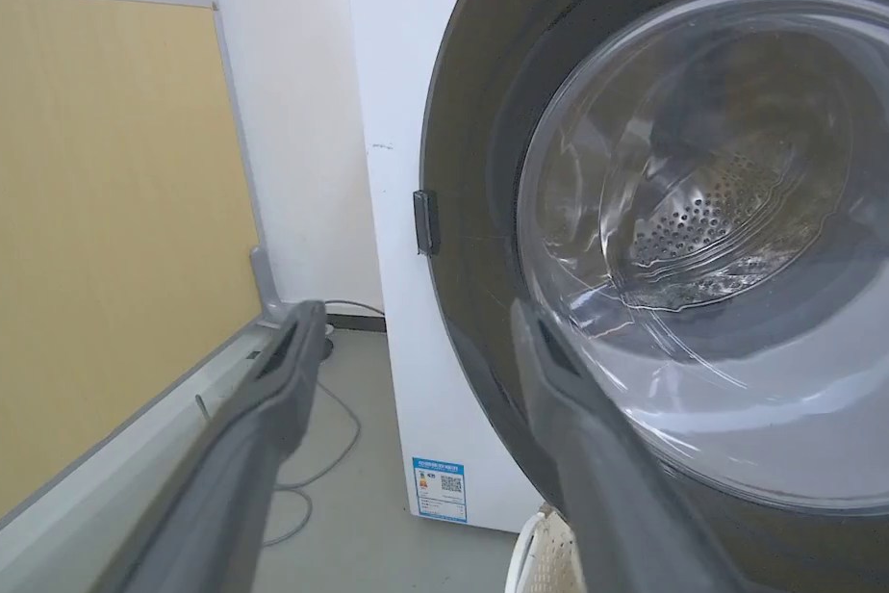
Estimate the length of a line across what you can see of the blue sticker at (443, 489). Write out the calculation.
Actual span: about 7.0 cm
Opposite edges: (416, 490), (465, 489)
Span in the image = sqrt((465 - 416)^2 + (490 - 489)^2) = 49 px
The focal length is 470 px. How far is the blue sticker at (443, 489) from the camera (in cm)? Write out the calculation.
Depth = focal length * actual span / span in the image = 470 * 7.0 / 49 = 67.1 cm
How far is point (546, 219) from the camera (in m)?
0.46
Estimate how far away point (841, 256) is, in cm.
40.9
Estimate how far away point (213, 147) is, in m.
1.00
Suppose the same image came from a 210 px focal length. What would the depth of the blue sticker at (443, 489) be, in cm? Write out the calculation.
Depth = focal length * actual span / span in the image = 210 * 7.0 / 49 = 30.0 cm
